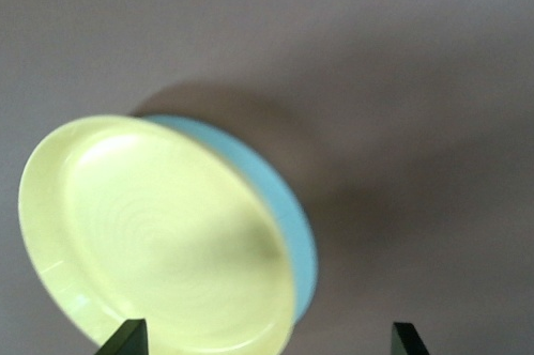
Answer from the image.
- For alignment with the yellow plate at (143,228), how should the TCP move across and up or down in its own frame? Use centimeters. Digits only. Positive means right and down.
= [-8.2, -2.0]
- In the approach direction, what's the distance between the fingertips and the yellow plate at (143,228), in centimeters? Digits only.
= 8.7
